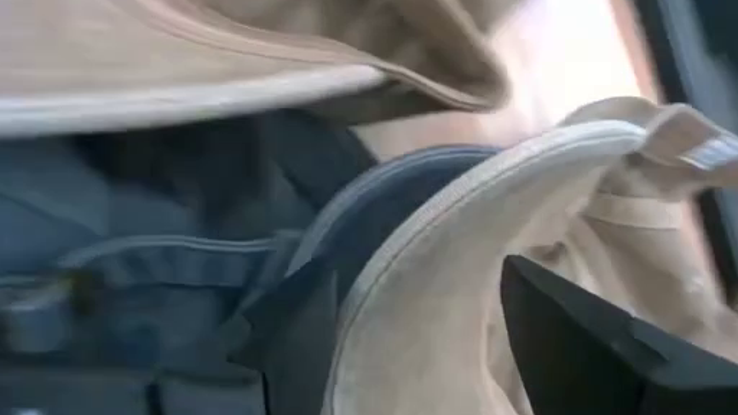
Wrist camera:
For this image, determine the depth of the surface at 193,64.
119 mm
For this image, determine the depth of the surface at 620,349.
64 mm
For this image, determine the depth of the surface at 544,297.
83 mm
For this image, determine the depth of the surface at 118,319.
139 mm
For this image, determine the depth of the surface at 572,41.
311 mm
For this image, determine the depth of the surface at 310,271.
93 mm
